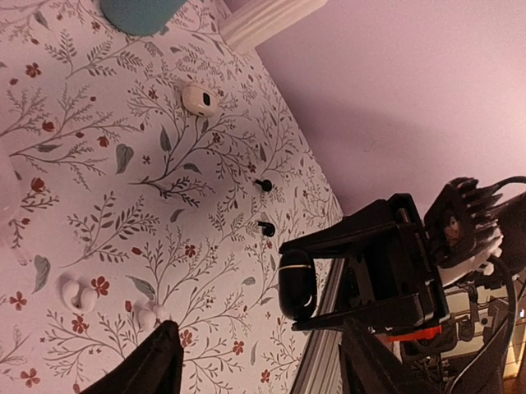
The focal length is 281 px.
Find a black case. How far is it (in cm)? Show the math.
Pixel: (298, 283)
Opposite edges: (278, 286), (316, 284)
Apparent span = √((316 − 278)² + (286 − 284)²) = 38 px
True span ≈ 2.2 cm
Distance = focal length × true span ÷ apparent span = 281 × 2.2 ÷ 38 = 16.3 cm
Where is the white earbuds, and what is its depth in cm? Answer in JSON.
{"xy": [78, 292], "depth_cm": 17.0}
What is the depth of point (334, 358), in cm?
43.4
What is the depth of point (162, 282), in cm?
23.7
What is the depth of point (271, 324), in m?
0.34
